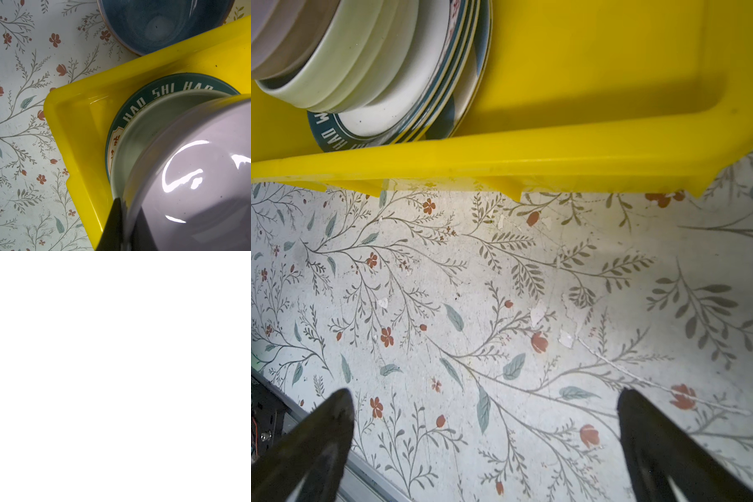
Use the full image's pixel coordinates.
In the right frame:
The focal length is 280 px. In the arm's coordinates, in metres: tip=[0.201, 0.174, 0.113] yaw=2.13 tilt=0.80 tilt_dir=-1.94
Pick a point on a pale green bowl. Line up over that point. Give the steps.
Pale green bowl: at (344, 65)
Spot straight below the gripper: (568, 350)
Offset right in the picture ≈ -0.110 m
Offset up in the picture ≈ 0.171 m
Picture right, in the arm's axes = (cos(yaw), sin(yaw)) = (cos(2.13), sin(2.13)) = (-0.531, 0.848)
Picture up, in the arm's axes = (-sin(yaw), cos(yaw)) = (-0.848, -0.531)
Move = offset right * picture right + offset up * picture up = -0.110 * (-0.531, 0.848) + 0.171 * (-0.848, -0.531) = (-0.087, -0.184) m
Target = tip + move = (0.201, 0.174) + (-0.087, -0.184) = (0.114, -0.010) m
Distance to move = sqrt((-0.087)^2 + (-0.184)^2) = 0.204 m
Lined up before the move (within 0.02 m)? 0.204 >= 0.02, so no
